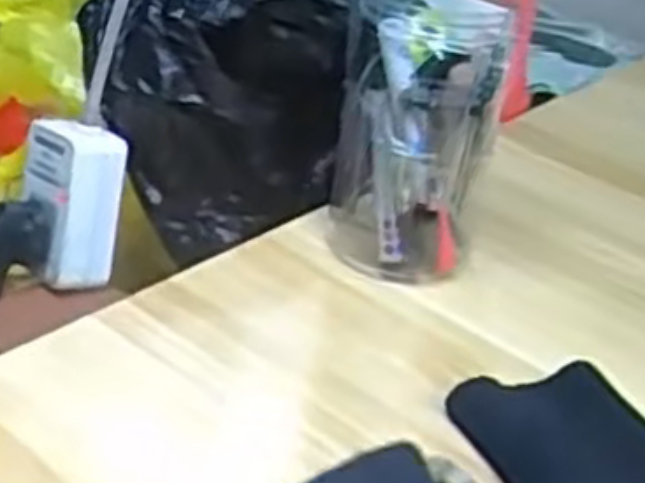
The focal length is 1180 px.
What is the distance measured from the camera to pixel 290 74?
2.313ft

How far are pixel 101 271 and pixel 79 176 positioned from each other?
0.058m

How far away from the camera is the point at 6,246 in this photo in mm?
662

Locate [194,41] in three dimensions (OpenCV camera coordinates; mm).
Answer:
(-71, -110, 643)

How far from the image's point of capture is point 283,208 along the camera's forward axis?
28.05 inches

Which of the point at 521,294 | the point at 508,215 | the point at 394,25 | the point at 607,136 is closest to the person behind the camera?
the point at 394,25

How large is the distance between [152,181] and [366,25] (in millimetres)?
162

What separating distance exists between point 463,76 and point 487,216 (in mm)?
140

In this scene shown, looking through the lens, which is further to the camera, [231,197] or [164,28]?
[231,197]

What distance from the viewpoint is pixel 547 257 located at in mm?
693

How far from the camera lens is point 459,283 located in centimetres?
65.9

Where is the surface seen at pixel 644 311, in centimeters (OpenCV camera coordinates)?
(17.7, 3.8, 65.5)

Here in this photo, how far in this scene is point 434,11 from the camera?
614 mm

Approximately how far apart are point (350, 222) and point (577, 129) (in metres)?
0.254

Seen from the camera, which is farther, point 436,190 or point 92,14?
point 92,14

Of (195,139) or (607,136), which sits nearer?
(195,139)

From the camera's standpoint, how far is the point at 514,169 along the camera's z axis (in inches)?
30.41

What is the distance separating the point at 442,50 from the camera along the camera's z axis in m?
0.606

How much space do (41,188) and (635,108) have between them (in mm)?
467

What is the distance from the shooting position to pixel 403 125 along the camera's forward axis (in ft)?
1.987

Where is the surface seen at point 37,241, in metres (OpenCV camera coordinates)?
(-0.159, 0.000, 0.658)

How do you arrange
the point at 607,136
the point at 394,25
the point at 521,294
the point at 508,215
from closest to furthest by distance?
the point at 394,25 → the point at 521,294 → the point at 508,215 → the point at 607,136

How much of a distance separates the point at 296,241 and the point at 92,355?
0.473ft
